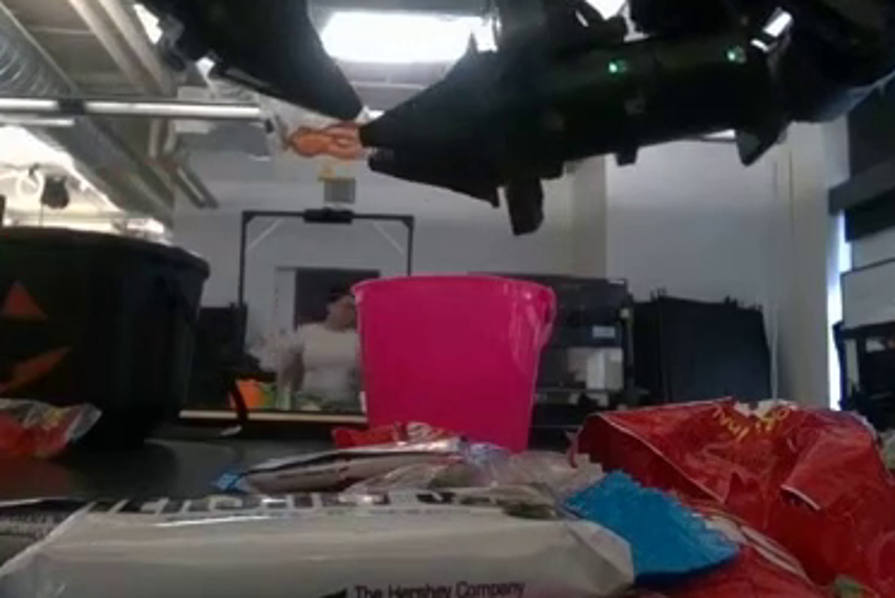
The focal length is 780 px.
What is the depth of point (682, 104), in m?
0.401
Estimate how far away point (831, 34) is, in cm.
37.9
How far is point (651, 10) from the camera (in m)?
0.428
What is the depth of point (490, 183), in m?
0.442
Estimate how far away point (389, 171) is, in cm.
45.0
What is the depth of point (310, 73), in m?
0.402
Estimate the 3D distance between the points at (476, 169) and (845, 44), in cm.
19.0
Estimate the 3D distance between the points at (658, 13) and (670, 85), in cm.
5.2
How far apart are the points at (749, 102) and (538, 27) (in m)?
0.137
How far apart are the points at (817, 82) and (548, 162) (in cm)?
13.7
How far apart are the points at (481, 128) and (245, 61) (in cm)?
11.8
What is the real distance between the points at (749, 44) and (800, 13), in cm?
2.5
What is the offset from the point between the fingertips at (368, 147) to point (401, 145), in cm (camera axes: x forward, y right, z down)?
-2.1, 1.9, 0.3
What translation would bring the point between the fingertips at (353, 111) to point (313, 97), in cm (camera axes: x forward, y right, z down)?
-2.3, -2.0, -0.1
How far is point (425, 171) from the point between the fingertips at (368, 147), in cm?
3.5
